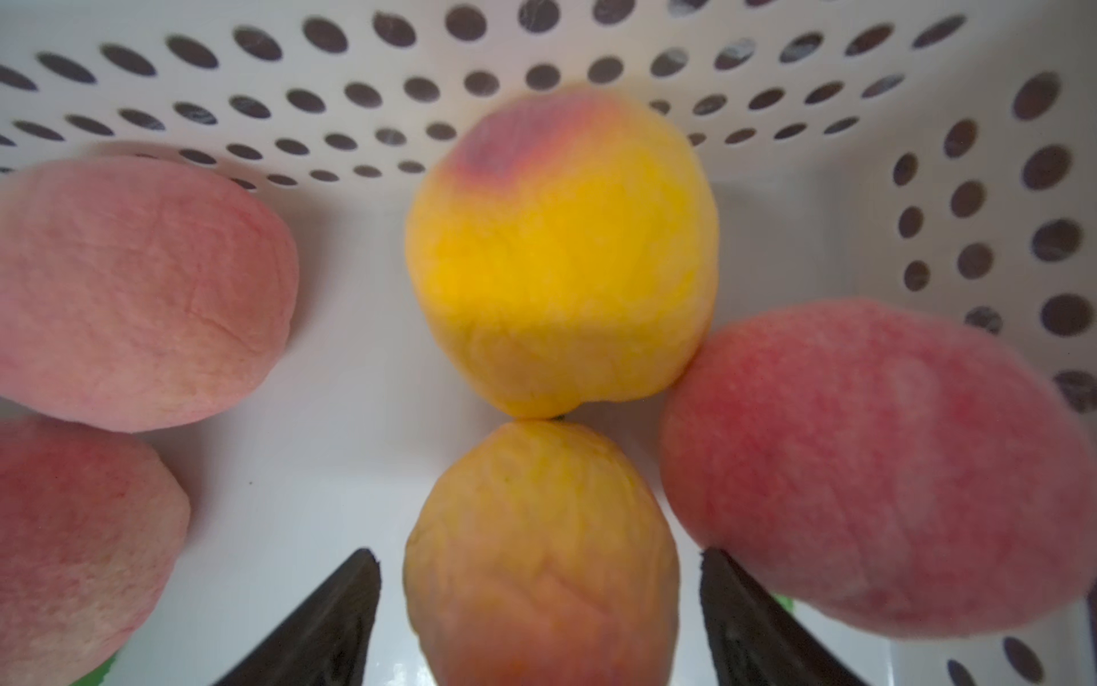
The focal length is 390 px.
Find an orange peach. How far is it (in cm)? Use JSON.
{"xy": [539, 564], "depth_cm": 7.2}
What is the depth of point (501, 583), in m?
0.071
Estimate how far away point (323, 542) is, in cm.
13.8
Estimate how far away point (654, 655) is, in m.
0.074
